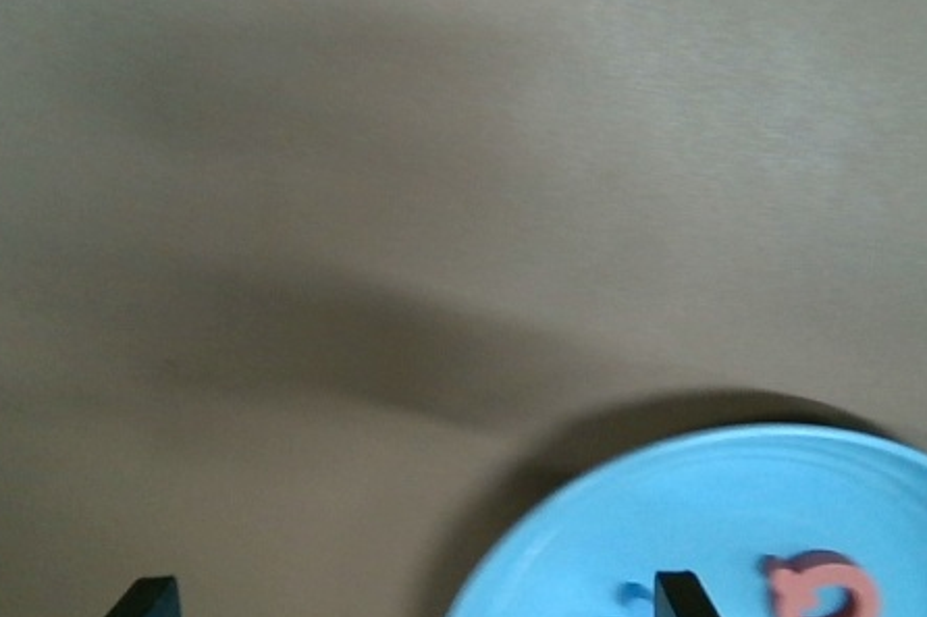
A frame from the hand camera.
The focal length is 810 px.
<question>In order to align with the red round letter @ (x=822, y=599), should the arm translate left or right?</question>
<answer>Right, that's it.</answer>
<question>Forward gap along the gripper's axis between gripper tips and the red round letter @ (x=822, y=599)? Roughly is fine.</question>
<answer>9 cm or so.</answer>
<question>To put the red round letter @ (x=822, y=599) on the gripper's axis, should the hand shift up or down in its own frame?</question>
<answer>Move down.</answer>
